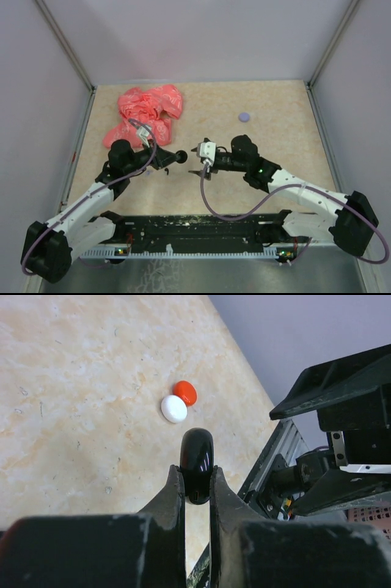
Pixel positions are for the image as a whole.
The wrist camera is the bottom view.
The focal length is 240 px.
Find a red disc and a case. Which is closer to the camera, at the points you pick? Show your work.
Red disc: at (185, 392), depth ≈ 43.0 cm
Case: at (197, 455), depth ≈ 13.3 cm
Depths: 13.3 < 43.0
Closer: case
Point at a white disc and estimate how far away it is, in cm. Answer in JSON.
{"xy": [174, 408], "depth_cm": 39.6}
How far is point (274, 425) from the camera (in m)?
0.700
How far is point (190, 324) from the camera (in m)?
0.567
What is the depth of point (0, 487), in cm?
22.1
